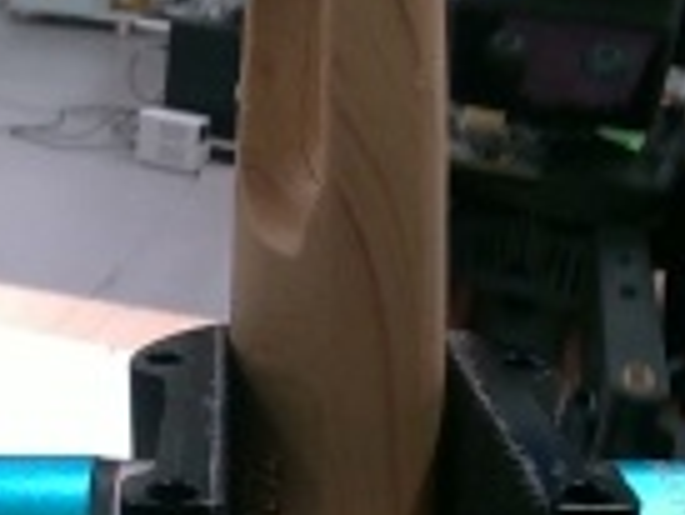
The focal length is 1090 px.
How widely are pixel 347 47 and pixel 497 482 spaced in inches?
1.38

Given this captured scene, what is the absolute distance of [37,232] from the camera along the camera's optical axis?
2566mm

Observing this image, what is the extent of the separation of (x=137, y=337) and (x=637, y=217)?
41.6 cm

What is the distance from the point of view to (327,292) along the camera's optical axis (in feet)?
0.28

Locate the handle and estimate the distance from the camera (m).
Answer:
(332,247), 0.087 m

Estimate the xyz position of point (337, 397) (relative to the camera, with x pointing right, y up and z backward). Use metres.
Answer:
(-0.001, -0.011, -0.087)

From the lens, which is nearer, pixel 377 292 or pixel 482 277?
pixel 377 292

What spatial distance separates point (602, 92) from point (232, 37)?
3055 mm

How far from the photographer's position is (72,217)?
8.874 ft

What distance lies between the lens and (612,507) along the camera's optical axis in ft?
0.24

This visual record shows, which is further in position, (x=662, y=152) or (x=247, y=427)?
(x=662, y=152)

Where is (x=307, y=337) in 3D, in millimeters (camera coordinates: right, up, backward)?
(-3, -7, -87)

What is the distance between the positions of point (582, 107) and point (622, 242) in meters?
0.03

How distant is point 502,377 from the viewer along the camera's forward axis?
0.309 feet

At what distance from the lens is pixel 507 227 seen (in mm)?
235

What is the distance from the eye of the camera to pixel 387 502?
0.09 m

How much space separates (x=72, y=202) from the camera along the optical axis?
2.79 m
